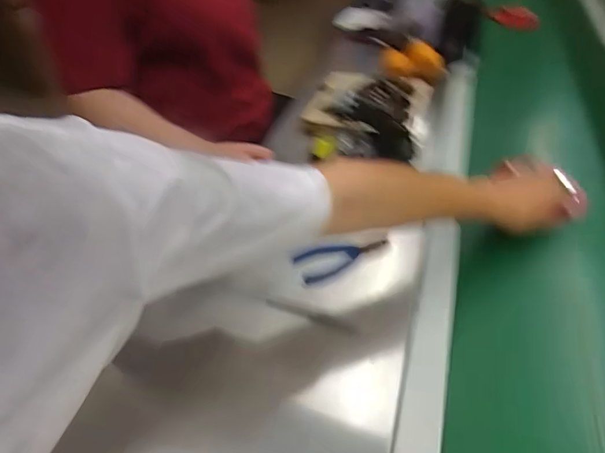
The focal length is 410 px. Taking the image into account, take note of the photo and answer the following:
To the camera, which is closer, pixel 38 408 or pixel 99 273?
pixel 99 273

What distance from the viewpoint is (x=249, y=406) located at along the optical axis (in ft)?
1.71

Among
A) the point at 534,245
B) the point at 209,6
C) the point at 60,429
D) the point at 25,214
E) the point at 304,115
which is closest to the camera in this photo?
the point at 25,214

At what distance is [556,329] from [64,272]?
3.091 ft

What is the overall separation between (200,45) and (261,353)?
66.5cm

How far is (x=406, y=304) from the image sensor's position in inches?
21.34

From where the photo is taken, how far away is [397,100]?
0.74 metres

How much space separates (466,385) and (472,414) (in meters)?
0.06

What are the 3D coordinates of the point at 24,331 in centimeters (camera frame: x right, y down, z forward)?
(-15.3, 5.8, 22.7)

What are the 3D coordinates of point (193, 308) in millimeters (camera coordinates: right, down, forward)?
(-133, 100, 505)

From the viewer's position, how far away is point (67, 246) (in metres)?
0.23

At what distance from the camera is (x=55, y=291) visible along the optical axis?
0.23m

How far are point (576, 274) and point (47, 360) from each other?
911 millimetres

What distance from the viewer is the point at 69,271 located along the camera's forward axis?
234mm

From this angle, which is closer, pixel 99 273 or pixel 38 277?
pixel 38 277

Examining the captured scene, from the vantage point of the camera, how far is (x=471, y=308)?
3.053ft

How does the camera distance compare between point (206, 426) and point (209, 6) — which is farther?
point (209, 6)

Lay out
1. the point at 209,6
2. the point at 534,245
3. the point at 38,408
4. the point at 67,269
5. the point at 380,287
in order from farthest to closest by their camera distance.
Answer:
1. the point at 209,6
2. the point at 534,245
3. the point at 380,287
4. the point at 38,408
5. the point at 67,269

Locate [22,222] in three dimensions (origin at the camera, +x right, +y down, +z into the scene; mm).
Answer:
(-140, -2, 207)

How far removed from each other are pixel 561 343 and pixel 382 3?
949mm

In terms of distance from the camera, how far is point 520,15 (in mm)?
1044

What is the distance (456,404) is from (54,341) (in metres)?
0.92

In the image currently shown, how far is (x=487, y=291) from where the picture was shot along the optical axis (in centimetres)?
90.6
